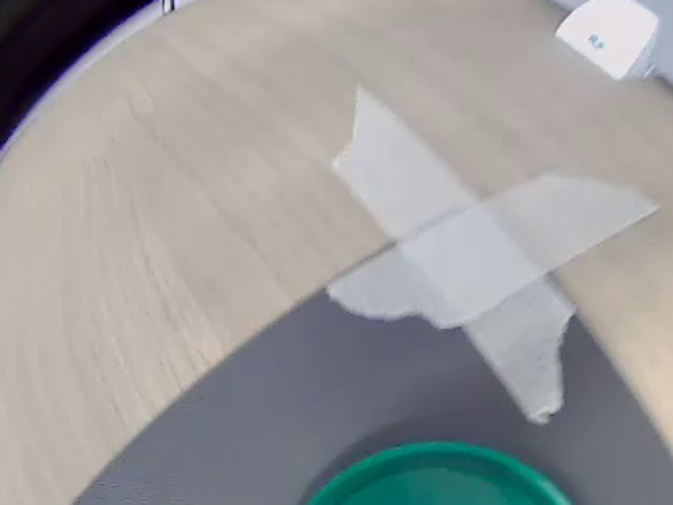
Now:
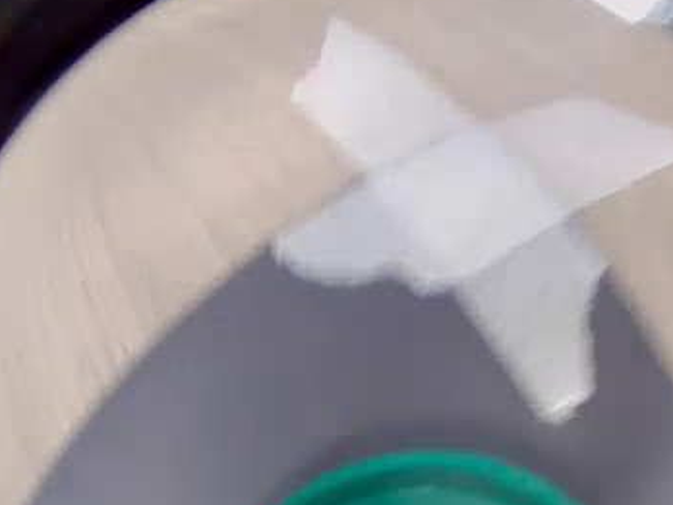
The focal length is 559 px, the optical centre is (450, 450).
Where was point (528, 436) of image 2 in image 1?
[520, 429]
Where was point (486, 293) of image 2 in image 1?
[485, 330]
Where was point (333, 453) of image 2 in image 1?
[371, 447]
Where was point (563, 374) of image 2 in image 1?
[541, 390]
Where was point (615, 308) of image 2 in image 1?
[585, 339]
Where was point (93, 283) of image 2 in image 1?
[166, 304]
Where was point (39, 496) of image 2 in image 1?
[105, 479]
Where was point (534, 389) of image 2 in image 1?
[521, 400]
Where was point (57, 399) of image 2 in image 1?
[129, 398]
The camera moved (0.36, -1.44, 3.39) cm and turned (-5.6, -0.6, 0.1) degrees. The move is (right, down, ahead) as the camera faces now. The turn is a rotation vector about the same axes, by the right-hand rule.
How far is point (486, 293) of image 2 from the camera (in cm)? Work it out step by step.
In image 1: (485, 330)
Lens distortion: too large to triangulate
Depth by eye: about 10.5 cm
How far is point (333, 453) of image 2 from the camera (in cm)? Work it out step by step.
In image 1: (371, 447)
Lens distortion: small
With the camera's turn undone = (371, 447) rotated by (5.6, 0.6, -0.1) degrees = (377, 392)
Shift in y = 392 - 453 = -61 px
Pixels from centre = 392 - 450 = -58 px
Depth = (focal length * move down - pixels from centre * move ahead) / shift = (559 * (-1.44) - (-58) * 3.39) / (-61) = (-804.96 - (-196.62)) / (-61) = -608.34 / (-61) = 10.0 cm
